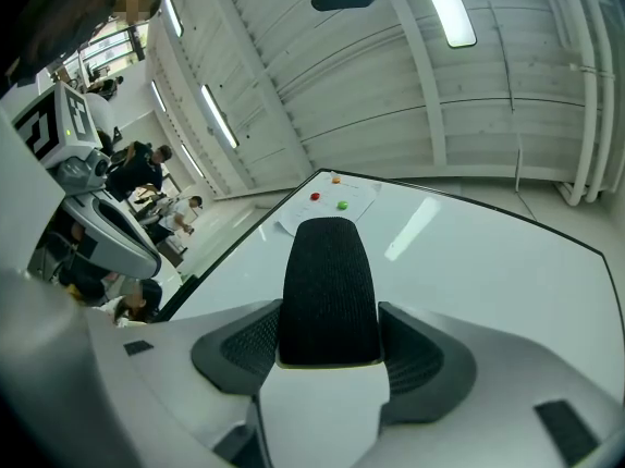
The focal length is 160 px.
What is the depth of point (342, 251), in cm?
11.2
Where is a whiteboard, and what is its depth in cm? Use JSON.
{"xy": [475, 274], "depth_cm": 25.5}
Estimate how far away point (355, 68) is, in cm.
117.1
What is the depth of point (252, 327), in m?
0.068
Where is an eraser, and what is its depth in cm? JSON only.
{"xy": [322, 291], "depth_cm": 9.6}
